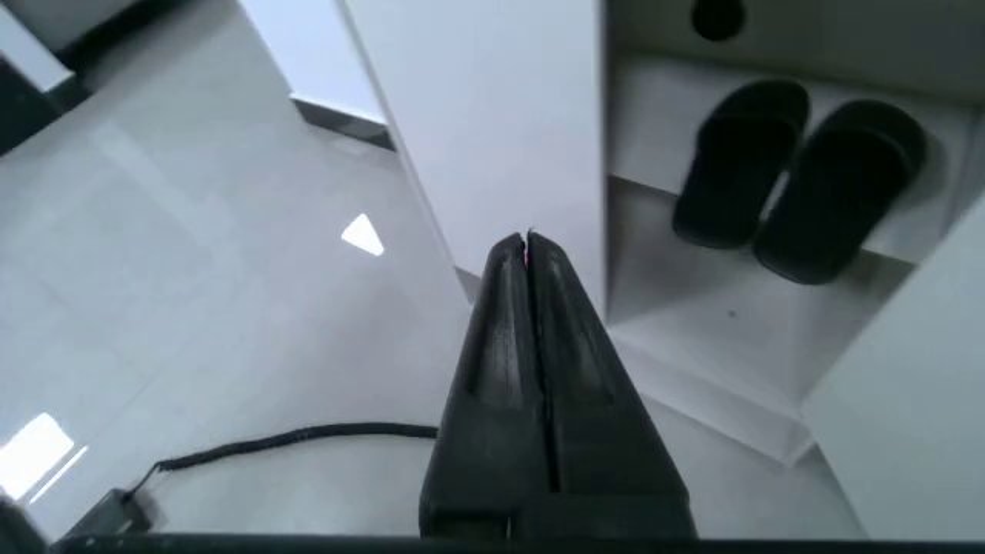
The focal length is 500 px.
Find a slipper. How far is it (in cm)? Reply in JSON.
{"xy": [859, 162], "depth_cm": 44.6}
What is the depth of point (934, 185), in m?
0.44
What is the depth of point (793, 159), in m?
0.49
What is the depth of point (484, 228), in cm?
73.2
